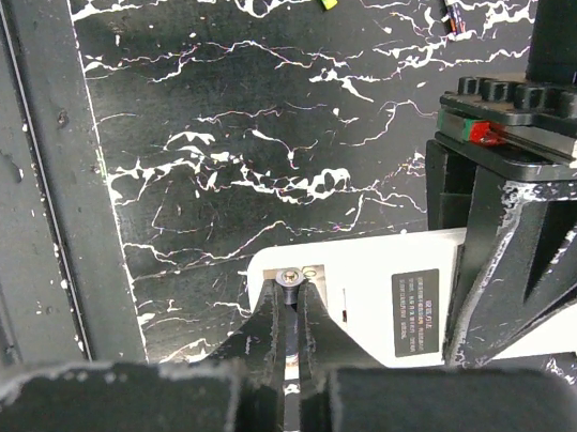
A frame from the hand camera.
- sensor-to-spot at pixel column 353, row 234 distance: 396 millimetres
- measured depth of the spot at pixel column 517, row 311: 140 millimetres
- 3D dist the spot at pixel column 128, row 256 to the spot at pixel column 393, row 101: 271 millimetres
- distance camera to the spot at pixel column 393, row 101: 395 millimetres
